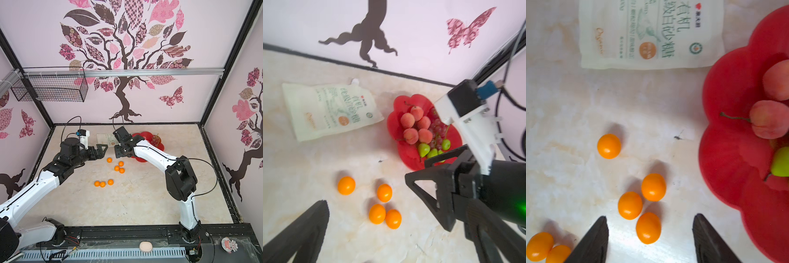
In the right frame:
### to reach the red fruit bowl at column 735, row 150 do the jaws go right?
Yes.

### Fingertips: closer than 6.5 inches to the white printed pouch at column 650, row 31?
No.

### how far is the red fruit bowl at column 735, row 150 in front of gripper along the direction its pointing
Along the gripper's pointing direction, the red fruit bowl at column 735, row 150 lies ahead of the fingertips by 10.9 centimetres.

